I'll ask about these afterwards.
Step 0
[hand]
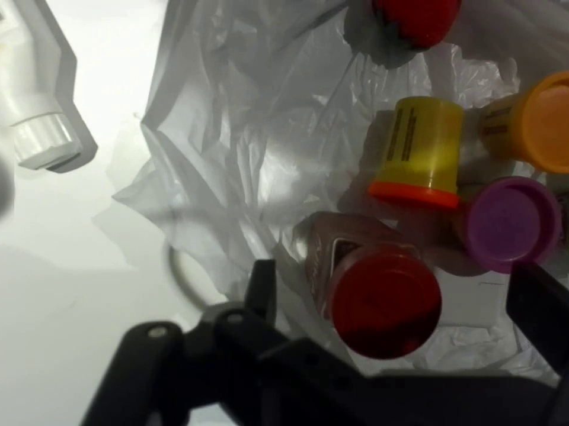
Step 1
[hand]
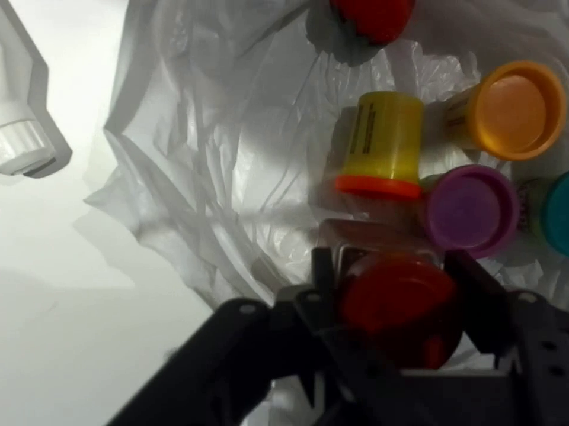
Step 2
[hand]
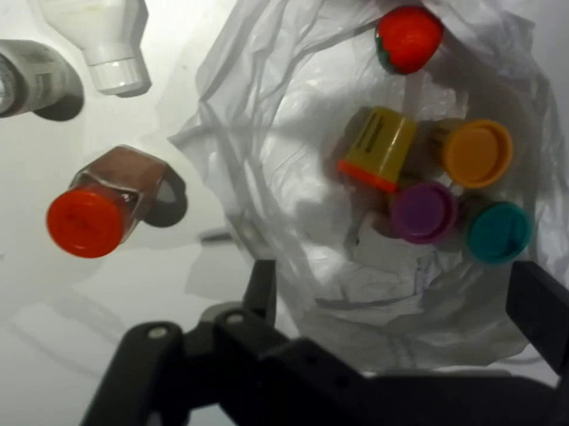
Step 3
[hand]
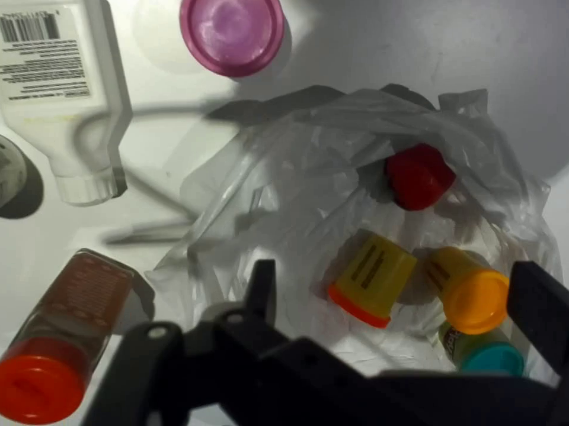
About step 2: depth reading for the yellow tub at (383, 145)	0.324 m
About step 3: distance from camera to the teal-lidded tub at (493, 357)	0.323 m
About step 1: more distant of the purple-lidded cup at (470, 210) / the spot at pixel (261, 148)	The spot at pixel (261, 148)
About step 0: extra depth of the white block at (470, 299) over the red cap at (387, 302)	0.108 m
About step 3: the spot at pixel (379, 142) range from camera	0.275 m
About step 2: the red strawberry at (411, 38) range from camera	0.297 m
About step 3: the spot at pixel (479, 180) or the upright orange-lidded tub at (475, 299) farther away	The upright orange-lidded tub at (475, 299)
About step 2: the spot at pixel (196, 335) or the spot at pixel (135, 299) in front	The spot at pixel (196, 335)
